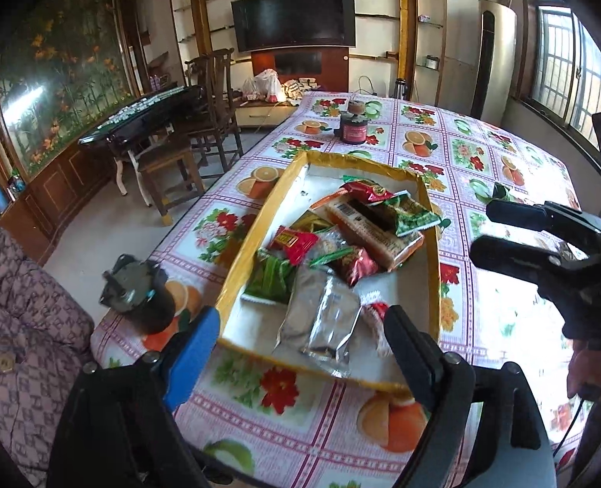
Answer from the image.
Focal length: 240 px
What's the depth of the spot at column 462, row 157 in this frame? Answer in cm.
40.8 cm.

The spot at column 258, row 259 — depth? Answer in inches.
9.7 in.

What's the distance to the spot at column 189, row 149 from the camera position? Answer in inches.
48.7 in.

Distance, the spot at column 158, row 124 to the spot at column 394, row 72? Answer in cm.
215.9 cm.

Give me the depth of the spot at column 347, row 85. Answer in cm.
204.6 cm.

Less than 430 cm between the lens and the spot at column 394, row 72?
Yes.

